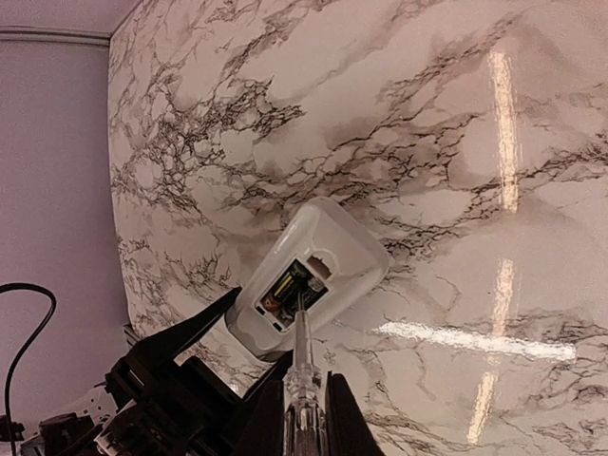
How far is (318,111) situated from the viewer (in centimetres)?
27.7

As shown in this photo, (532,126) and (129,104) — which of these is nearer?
(532,126)

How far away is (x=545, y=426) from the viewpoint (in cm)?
17.5

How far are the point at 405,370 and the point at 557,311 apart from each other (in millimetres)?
139

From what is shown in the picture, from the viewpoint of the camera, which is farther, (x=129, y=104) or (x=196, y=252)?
(x=129, y=104)

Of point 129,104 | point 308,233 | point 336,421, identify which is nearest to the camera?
point 336,421

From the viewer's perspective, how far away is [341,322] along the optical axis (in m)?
0.29

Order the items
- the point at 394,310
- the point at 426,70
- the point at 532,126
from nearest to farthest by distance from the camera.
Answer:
the point at 532,126, the point at 426,70, the point at 394,310

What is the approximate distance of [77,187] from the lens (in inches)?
25.03

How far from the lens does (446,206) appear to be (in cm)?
21.9

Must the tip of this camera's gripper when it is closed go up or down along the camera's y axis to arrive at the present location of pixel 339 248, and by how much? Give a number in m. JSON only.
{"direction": "up", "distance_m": 0.041}

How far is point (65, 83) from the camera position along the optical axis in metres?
0.59

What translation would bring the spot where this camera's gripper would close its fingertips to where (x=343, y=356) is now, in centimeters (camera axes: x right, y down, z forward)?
(4.3, 7.6, 20.5)

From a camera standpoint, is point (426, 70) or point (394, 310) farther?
point (394, 310)

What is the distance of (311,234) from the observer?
0.14 meters

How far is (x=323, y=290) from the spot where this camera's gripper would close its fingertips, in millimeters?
63

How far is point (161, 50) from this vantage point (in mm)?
441

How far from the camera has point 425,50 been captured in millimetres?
207

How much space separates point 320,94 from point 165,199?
0.31 metres

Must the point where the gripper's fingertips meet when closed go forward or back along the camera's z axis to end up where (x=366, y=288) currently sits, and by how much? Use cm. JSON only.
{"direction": "forward", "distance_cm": 4.9}

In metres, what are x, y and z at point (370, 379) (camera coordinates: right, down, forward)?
(0.070, 0.146, 0.282)

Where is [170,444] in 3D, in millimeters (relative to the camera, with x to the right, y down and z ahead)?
(-59, 103, 123)

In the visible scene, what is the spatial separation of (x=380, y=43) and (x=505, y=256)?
0.615 feet

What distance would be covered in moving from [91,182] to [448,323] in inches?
29.97

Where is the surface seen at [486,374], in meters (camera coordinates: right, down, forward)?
(0.150, 0.117, 0.210)

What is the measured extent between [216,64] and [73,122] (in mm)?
501

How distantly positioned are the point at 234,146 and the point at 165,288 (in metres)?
0.30
